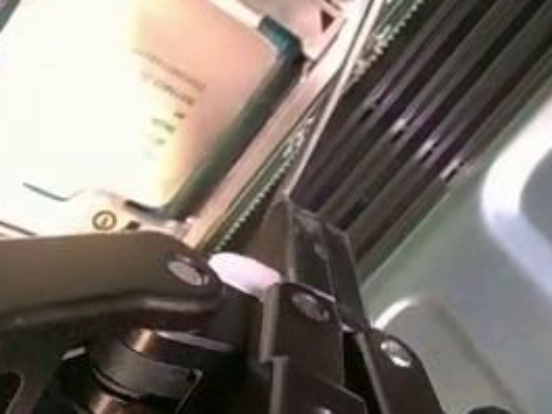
How much farther off is the spot at [334, 344] than the spot at [11, 377]? Answer: Roughly 23 mm.
What depth does the camera see the spot at [86, 286] at? Answer: Somewhere near 97 mm.
Is the distance from the camera to the spot at [246, 313] smaller than the distance from the camera to the spot at [90, 198]? Answer: Yes
Is it the spot at [284, 225] or the spot at [478, 356] that's farther from the camera? Answer: Probably the spot at [478, 356].
The spot at [86, 286] to the spot at [246, 313], how far? Answer: About 29 mm apart.
